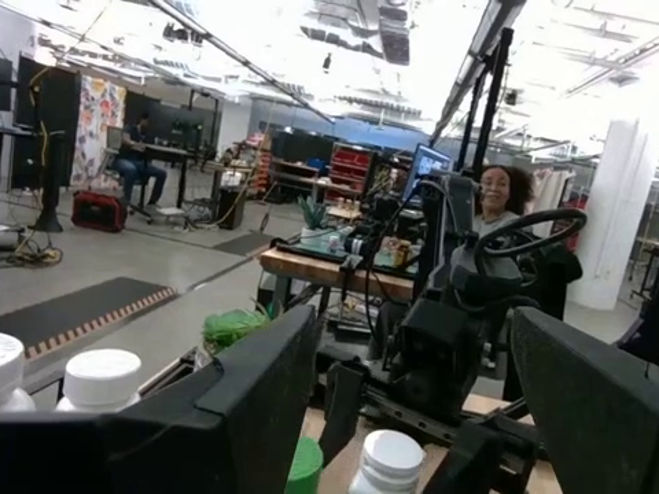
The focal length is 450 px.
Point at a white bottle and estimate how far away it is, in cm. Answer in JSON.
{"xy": [393, 454], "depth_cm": 28.8}
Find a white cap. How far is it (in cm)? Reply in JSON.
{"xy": [102, 383], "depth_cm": 27.7}
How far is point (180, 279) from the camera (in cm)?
374.0
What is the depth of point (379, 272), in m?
1.836
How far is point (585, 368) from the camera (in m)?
0.075
